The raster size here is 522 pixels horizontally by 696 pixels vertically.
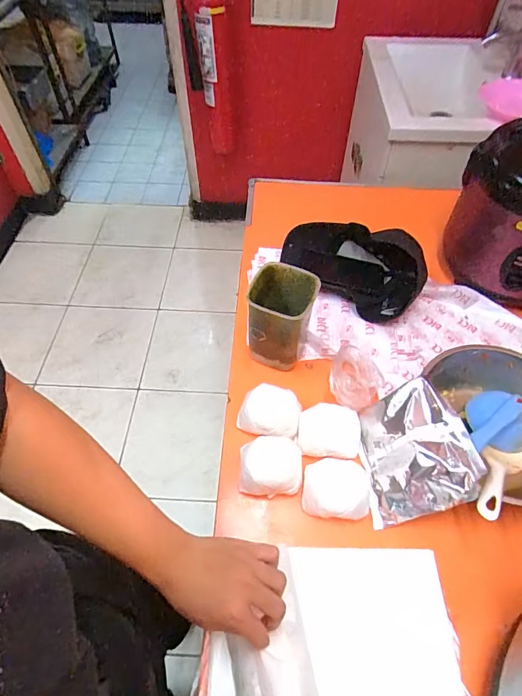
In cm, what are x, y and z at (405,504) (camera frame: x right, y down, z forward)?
(18.7, 20.2, 53.1)

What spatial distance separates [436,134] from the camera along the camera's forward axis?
3.896 feet

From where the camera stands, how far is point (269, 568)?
1.403 feet

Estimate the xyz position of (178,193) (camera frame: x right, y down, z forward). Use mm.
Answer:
(-484, -906, 2402)

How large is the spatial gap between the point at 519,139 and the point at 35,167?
83.00 inches

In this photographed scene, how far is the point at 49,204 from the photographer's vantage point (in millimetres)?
2147

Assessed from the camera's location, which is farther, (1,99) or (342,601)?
(1,99)

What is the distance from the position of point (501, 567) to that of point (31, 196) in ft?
7.959

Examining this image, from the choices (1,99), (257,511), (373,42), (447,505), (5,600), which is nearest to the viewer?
(5,600)

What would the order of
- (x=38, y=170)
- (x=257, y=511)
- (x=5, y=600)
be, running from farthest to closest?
(x=38, y=170), (x=257, y=511), (x=5, y=600)

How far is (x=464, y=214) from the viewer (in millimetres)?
746

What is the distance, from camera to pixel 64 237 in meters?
2.047

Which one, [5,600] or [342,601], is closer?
[5,600]

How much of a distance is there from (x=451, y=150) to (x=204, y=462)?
1.250 metres

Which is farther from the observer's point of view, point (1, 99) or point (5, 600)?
point (1, 99)

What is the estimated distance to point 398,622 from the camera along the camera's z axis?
19.53 inches

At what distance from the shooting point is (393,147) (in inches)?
47.87

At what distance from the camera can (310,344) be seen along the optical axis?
0.703 meters

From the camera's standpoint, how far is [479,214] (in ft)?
2.371

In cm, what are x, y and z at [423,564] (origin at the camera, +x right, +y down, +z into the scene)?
(20.8, 27.6, 52.4)

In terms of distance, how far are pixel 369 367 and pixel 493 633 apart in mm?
364

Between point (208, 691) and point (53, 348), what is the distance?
4.934 feet

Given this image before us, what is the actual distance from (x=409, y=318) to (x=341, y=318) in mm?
129
